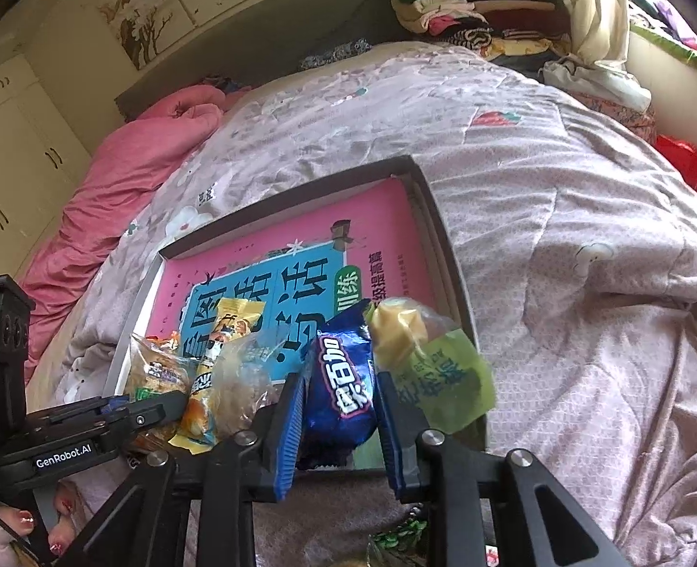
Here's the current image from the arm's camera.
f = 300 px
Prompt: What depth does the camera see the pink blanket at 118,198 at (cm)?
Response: Somewhere near 56.9 cm.

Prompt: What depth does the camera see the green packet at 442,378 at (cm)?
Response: Somewhere near 12.0 cm.

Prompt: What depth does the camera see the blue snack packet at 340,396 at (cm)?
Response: Somewhere near 9.5 cm.

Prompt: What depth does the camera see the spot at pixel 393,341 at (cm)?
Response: Somewhere near 13.3 cm.

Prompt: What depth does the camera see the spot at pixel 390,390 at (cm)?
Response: Somewhere near 9.9 cm.

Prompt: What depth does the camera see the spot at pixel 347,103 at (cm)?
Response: Somewhere near 52.7 cm.

